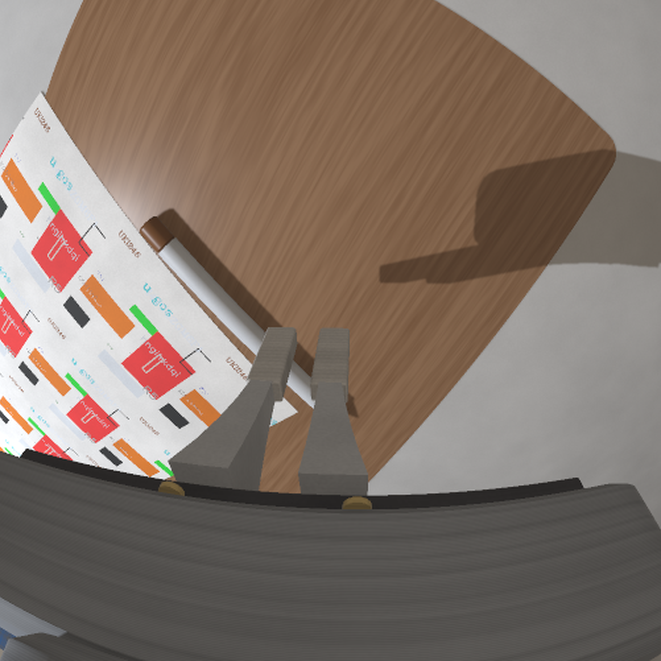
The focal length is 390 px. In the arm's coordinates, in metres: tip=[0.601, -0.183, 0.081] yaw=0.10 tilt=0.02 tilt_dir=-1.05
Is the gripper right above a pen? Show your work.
Pen: at (215, 297)
Spot straight below the gripper: (317, 293)
Offset right in the picture ≈ -0.043 m
Offset up in the picture ≈ 0.002 m
Picture right, in the arm's axes = (cos(yaw), sin(yaw)) = (cos(0.10), sin(0.10)) = (0.995, 0.100)
Picture up, in the arm's axes = (-sin(yaw), cos(yaw)) = (-0.100, 0.995)
Move = offset right * picture right + offset up * picture up = -0.043 * (0.995, 0.100) + 0.002 * (-0.100, 0.995) = (-0.043, -0.002) m
New position = tip + move = (0.601, -0.183) + (-0.043, -0.002) = (0.558, -0.185) m
Distance to move = sqrt((-0.043)^2 + (-0.002)^2) = 0.043 m
Lined up (within 0.02 m)? 0.043 >= 0.02, so no
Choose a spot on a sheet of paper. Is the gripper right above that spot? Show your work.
Sheet of paper: at (74, 321)
Spot straight below the gripper: (317, 293)
Offset right in the picture ≈ -0.136 m
Offset up in the picture ≈ -0.016 m
Picture right, in the arm's axes = (cos(yaw), sin(yaw)) = (cos(0.10), sin(0.10)) = (0.995, 0.100)
Picture up, in the arm's axes = (-sin(yaw), cos(yaw)) = (-0.100, 0.995)
Move = offset right * picture right + offset up * picture up = -0.136 * (0.995, 0.100) + (-0.016) * (-0.100, 0.995) = (-0.134, -0.030) m
New position = tip + move = (0.601, -0.183) + (-0.134, -0.030) = (0.467, -0.213) m
Distance to move = sqrt((-0.134)^2 + (-0.030)^2) = 0.137 m
Lined up (within 0.02 m)? 0.137 >= 0.02, so no
